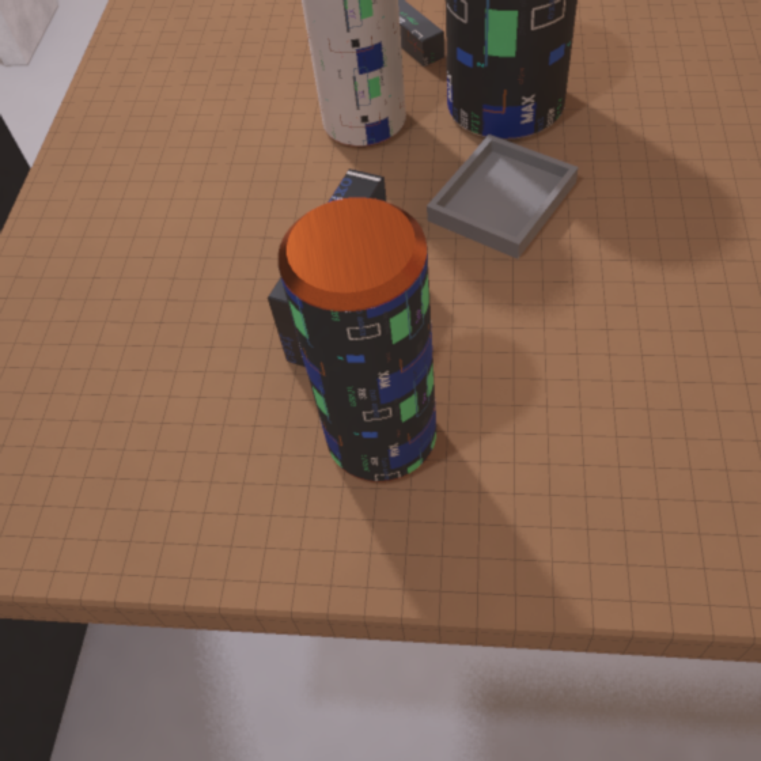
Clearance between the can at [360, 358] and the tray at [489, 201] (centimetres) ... 10.6
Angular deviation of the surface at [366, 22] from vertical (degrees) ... 0
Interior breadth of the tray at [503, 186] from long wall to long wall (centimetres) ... 5.1
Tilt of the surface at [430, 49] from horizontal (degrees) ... 90
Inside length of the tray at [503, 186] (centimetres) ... 6.2
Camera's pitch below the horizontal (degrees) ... 56
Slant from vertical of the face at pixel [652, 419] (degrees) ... 90
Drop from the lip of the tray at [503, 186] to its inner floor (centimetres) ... 0.8
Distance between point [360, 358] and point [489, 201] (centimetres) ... 21.2
